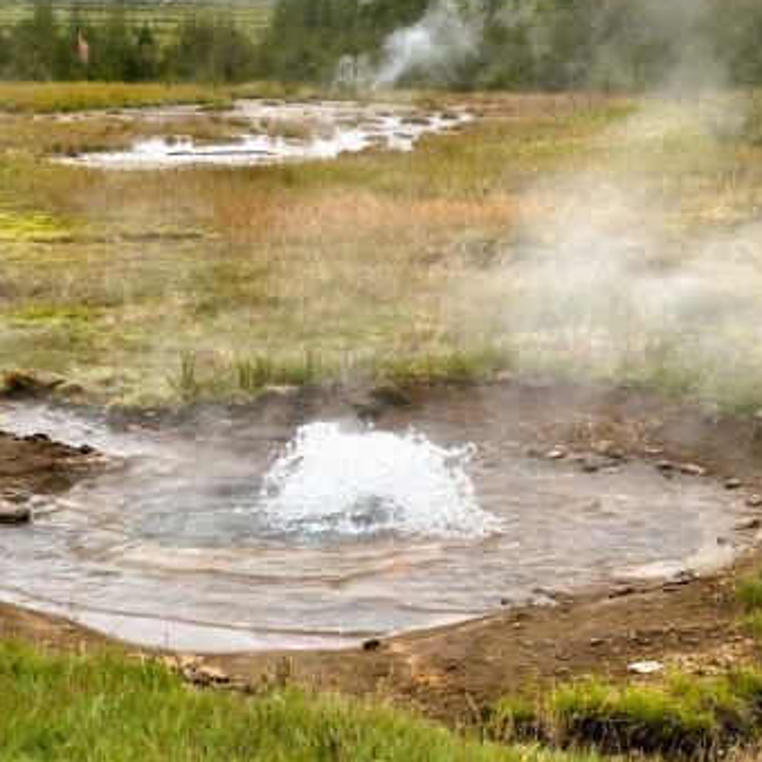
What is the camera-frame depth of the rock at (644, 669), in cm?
669.1
